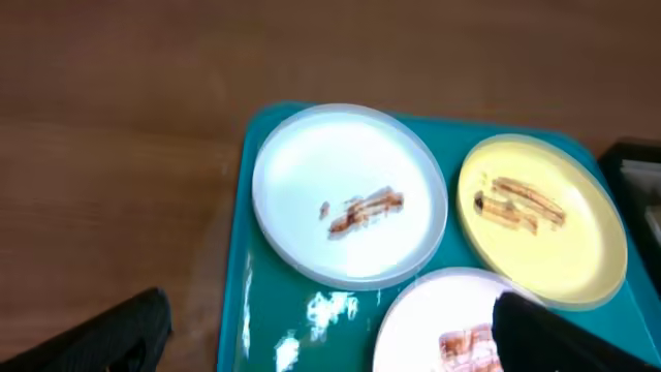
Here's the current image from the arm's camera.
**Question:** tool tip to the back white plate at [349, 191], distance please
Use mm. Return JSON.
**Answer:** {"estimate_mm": 238}

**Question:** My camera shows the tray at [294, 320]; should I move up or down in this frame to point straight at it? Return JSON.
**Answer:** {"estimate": "down"}

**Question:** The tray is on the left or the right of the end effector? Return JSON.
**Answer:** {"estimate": "left"}

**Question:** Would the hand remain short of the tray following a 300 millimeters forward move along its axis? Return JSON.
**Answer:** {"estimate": false}

